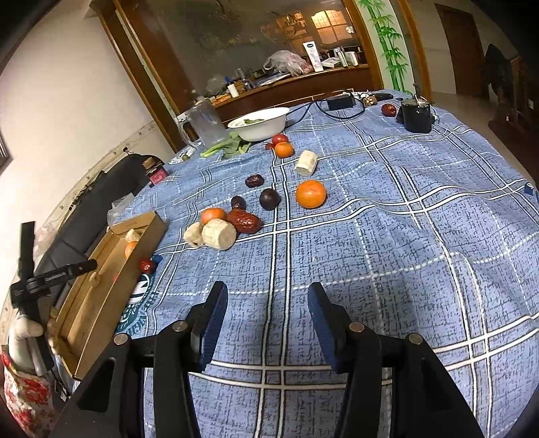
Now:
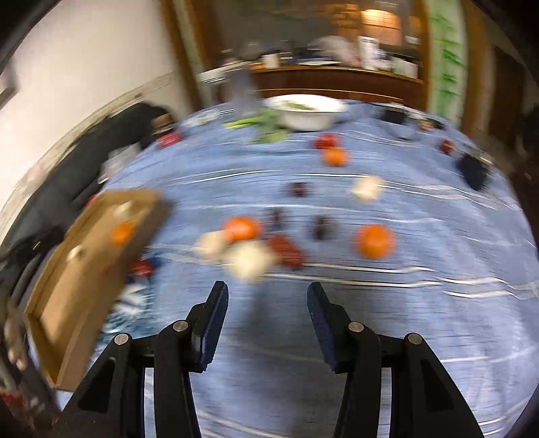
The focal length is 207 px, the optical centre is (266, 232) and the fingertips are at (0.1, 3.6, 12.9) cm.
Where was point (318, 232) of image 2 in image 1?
[273, 203]
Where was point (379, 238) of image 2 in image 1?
[313, 188]
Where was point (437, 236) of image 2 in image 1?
[375, 175]
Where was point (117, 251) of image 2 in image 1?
[127, 262]
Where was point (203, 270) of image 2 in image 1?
[190, 253]
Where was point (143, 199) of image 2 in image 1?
[143, 221]
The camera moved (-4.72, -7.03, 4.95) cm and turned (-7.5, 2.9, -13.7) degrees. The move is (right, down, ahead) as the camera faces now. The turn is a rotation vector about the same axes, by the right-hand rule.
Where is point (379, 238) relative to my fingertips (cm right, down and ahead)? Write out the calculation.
Match in image 1: (313, 188)
Lens distortion: noticeable, but triangulation still works here
With the camera's turn undone = (313, 188) rotated by (7.5, -2.9, 13.7) degrees = (316, 171)
Shift in y = 171 - 238 = -67 px
Pixels from centre = 171 - 232 = -61 px
Depth = (focal length · move down - pixels from centre · move ahead) / shift = (207 · (-7.03) - (-61) · 4.95) / (-67) = (-1455.21 - (-301.95)) / (-67) = -1153.26 / (-67) = 17.2 cm
Right of the camera ≈ 10.4 cm
Down from the camera ≈ 0.6 cm
From the fingertips = (right, down, depth) - fingertips = (10.4, 0.6, 17.2) - (0.1, 3.6, 12.9) = (10.3, -3.0, 4.3) cm
Would the fingertips close on that exact spot? no
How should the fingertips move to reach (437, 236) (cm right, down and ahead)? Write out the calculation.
Match in image 1: (375, 175)
Lens distortion: too large to triangulate
Depth by eye ≈ 16.8 cm
Right of the camera ≈ 18.5 cm
Down from the camera ≈ 0.4 cm
From the fingertips = (right, down, depth) - fingertips = (18.5, 0.4, 16.8) - (0.1, 3.6, 12.9) = (18.4, -3.2, 3.9) cm
Would the fingertips close on that exact spot? no
